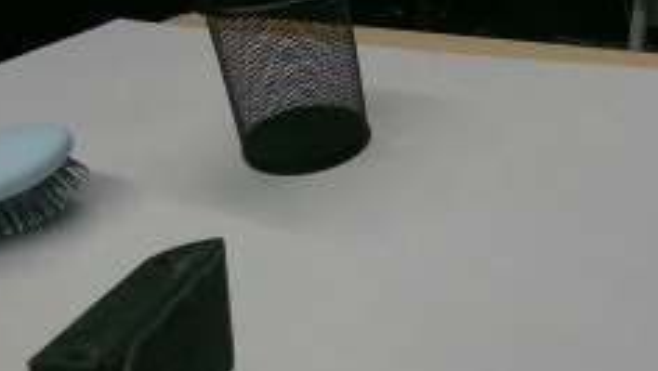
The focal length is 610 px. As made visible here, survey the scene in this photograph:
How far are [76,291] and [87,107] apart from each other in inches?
9.66

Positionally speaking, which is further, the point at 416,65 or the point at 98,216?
the point at 416,65

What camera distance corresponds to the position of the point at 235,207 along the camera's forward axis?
0.347 meters

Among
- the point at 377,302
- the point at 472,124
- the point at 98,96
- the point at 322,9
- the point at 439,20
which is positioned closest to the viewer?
the point at 377,302

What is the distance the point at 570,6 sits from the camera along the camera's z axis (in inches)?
69.46

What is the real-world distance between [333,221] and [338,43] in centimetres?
9.9

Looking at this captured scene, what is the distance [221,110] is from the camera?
0.467 meters

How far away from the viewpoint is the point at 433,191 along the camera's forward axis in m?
0.328

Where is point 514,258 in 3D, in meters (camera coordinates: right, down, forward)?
(0.086, 0.033, 0.270)

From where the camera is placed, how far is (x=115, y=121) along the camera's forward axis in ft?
1.574

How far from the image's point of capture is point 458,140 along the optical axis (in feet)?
1.220

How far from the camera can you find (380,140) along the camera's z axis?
0.389 metres

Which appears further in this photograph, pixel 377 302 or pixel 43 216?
pixel 43 216

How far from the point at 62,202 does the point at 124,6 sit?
1181 millimetres

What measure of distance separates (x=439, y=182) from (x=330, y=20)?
0.104 m

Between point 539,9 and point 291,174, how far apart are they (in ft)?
5.501

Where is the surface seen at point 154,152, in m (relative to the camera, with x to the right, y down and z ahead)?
(-0.114, -0.021, 0.427)

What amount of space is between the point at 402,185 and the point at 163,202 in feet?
0.457

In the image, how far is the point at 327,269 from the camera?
0.940 ft

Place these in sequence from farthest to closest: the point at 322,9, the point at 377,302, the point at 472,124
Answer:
1. the point at 472,124
2. the point at 322,9
3. the point at 377,302

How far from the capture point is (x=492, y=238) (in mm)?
285

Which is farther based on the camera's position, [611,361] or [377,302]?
[377,302]

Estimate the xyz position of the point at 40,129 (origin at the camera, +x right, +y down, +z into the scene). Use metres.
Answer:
(-0.160, -0.030, 0.368)
